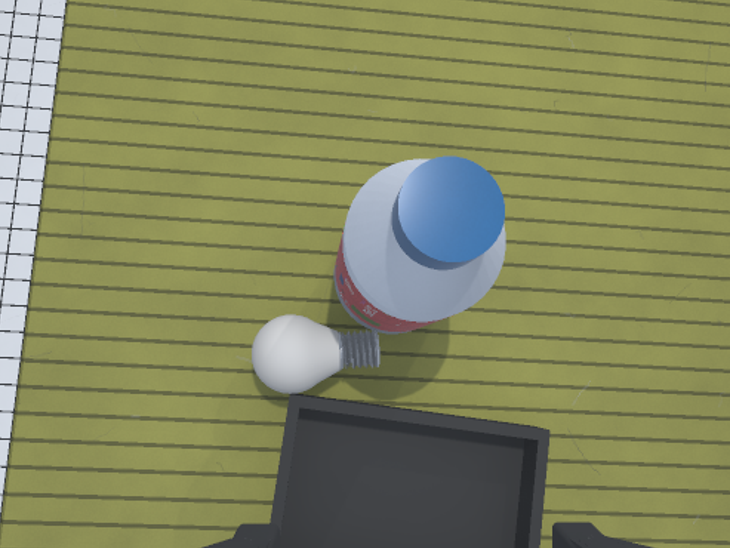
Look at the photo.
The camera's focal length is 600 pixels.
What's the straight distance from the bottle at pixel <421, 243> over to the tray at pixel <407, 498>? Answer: 0.149 m.
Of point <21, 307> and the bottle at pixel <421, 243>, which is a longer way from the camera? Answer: Point <21, 307>.
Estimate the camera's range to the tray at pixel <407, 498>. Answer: 0.267 m.
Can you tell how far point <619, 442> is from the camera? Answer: 0.283 m.
